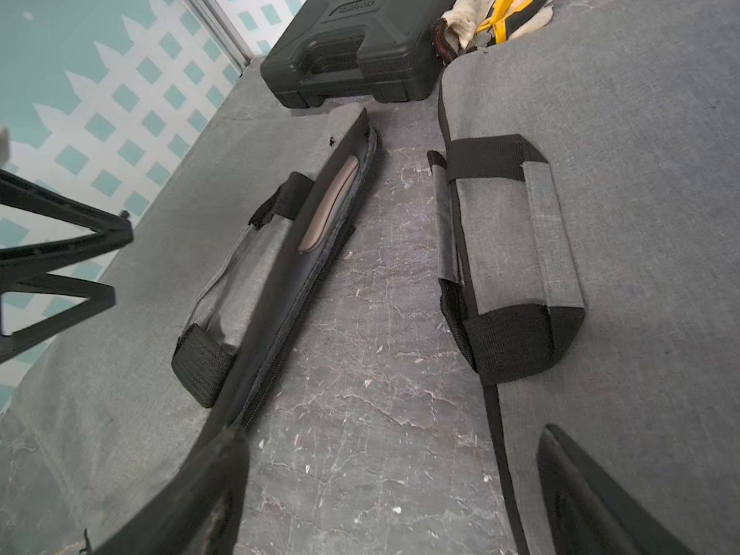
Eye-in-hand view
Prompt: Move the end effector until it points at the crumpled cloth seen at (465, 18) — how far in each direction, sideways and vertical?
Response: 7.2 cm to the right, 13.3 cm up.

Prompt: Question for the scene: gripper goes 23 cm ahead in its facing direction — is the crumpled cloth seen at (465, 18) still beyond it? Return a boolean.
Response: True

